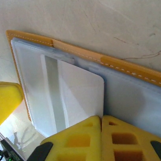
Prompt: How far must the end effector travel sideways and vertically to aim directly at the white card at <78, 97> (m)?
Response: 0.014 m to the left, then 0.013 m up.

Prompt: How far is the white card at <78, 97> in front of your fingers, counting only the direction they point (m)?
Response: 0.009 m.

